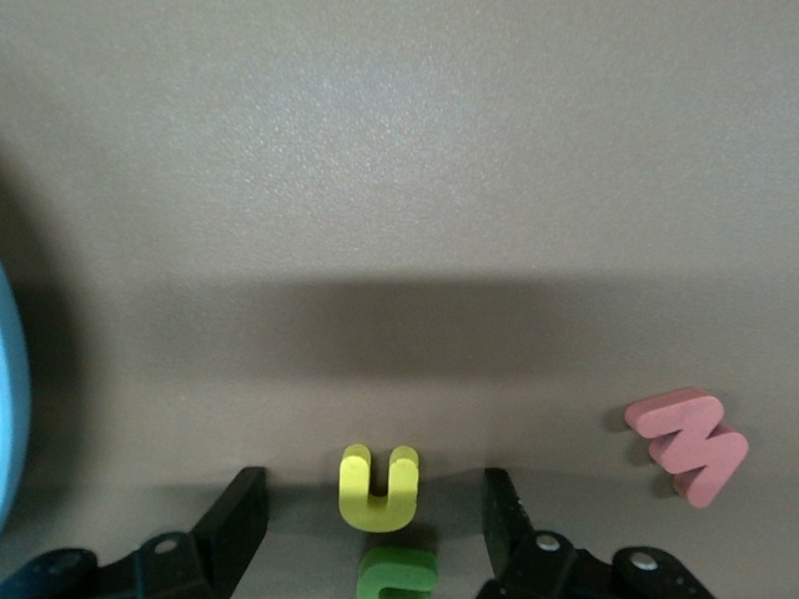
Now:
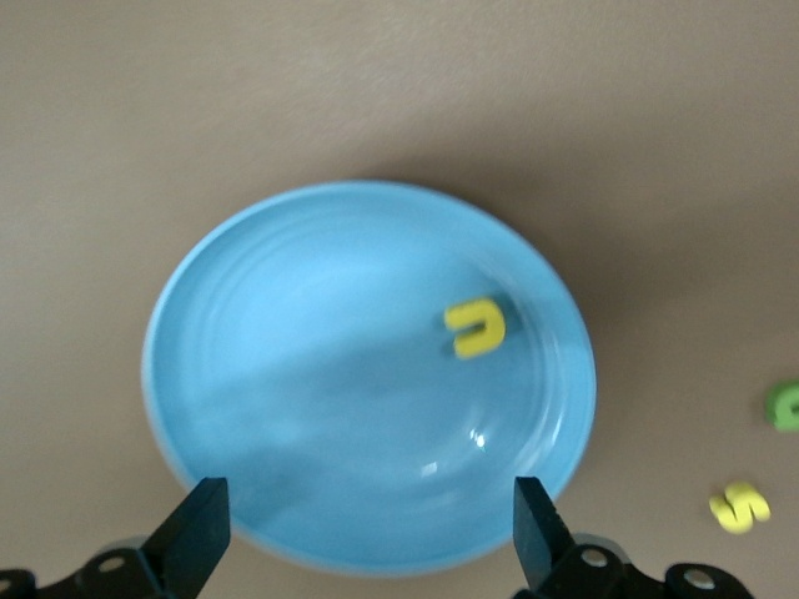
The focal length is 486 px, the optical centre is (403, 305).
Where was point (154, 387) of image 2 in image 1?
out of view
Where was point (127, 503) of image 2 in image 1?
out of view
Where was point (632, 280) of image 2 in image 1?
[182, 313]
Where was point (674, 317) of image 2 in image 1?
[238, 393]
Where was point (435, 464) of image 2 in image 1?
out of view
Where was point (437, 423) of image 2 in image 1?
out of view
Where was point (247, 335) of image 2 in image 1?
out of view
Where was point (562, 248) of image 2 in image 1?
[84, 228]
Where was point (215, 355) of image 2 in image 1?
out of view
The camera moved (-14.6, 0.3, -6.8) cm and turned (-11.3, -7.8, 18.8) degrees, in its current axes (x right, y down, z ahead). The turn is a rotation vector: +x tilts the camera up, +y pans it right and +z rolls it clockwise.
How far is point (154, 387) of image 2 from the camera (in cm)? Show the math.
In image 1: out of view, so can't triangulate
Estimated depth: about 21.3 cm
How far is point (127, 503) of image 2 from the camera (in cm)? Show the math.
In image 1: out of view, so can't triangulate
Estimated depth: about 27.2 cm
